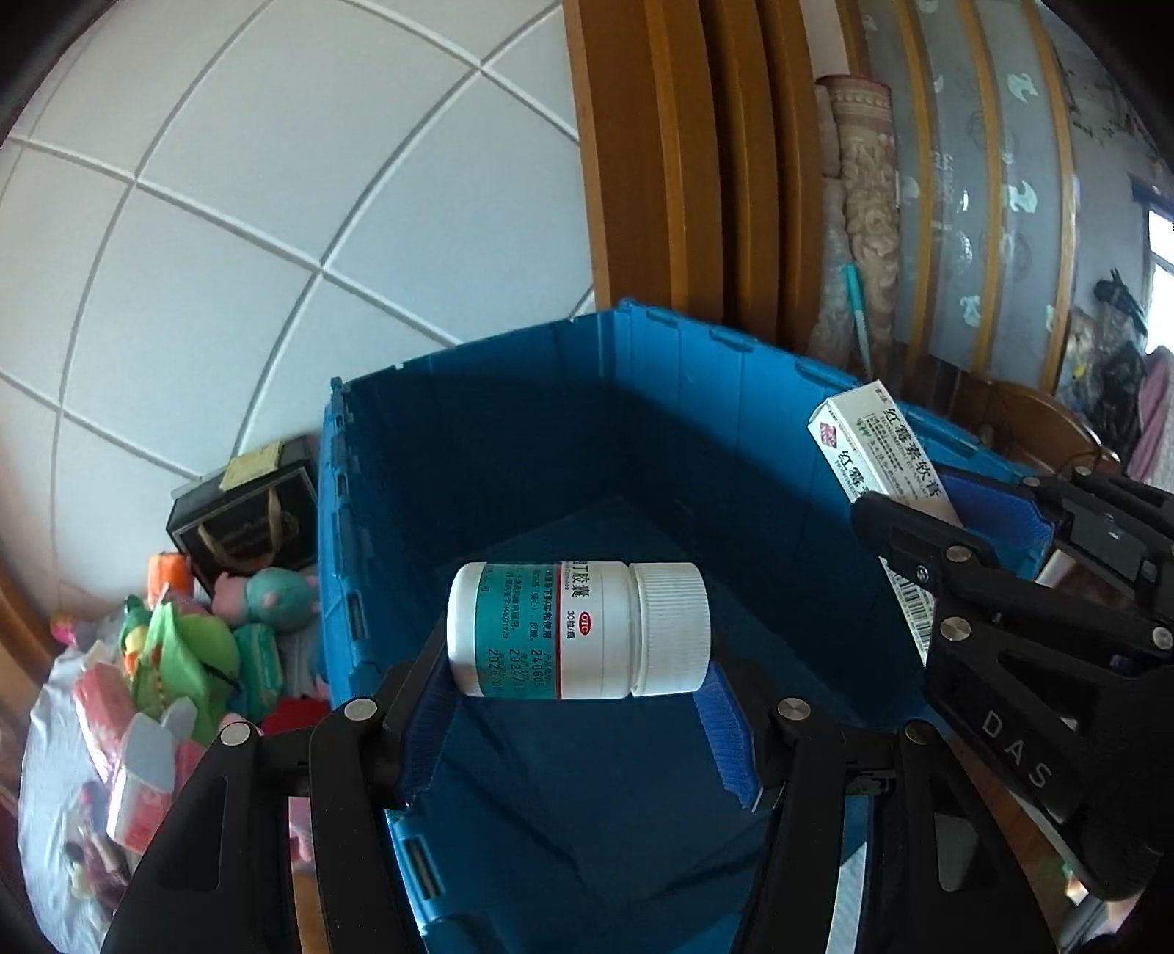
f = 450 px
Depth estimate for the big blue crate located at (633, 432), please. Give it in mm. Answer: It's 642 mm away.
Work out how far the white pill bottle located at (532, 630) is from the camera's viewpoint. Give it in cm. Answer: Estimated at 9.0 cm.
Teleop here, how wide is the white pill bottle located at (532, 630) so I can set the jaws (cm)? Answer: Just about 3.0 cm.
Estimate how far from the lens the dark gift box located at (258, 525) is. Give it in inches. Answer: Looks like 22.4 in.
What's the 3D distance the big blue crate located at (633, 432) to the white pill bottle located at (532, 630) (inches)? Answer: ~22.5 in
